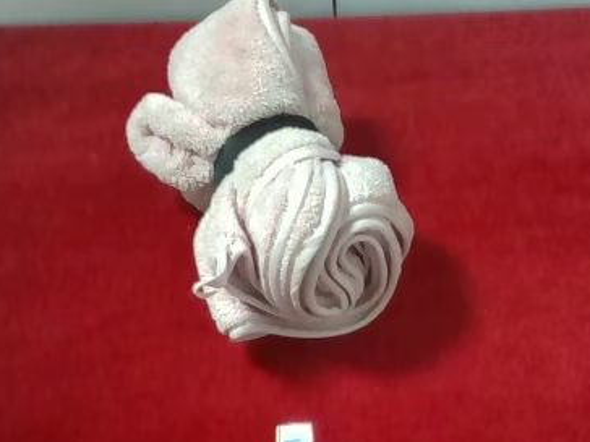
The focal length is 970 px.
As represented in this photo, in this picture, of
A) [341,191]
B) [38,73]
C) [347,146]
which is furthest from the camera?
[38,73]

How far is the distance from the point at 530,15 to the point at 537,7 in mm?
16

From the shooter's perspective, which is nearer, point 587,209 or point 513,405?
point 513,405

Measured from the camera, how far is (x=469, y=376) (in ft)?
1.467

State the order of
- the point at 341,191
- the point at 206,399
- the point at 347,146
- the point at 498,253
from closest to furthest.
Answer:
the point at 341,191 < the point at 206,399 < the point at 498,253 < the point at 347,146

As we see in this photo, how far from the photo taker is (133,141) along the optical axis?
512mm

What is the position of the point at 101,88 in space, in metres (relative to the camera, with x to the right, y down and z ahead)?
(-0.118, -0.080, 0.621)

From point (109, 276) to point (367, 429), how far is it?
162 mm

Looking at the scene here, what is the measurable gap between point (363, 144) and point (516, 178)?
90mm

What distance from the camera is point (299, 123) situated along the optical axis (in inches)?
18.52

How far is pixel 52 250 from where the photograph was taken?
526 mm

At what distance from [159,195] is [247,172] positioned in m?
0.122

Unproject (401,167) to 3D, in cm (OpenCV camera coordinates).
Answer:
(6.0, -3.0, 55.2)

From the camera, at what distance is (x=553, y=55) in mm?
616

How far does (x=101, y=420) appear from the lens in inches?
17.62

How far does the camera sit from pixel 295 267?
0.407 m

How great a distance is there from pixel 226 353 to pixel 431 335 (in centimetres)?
9.9

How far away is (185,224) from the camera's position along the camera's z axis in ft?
1.746

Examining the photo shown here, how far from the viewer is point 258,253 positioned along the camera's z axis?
415 mm

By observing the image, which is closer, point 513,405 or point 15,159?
point 513,405

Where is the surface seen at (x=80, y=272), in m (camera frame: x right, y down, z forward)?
(-0.110, 0.027, 0.513)

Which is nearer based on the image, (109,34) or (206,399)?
(206,399)
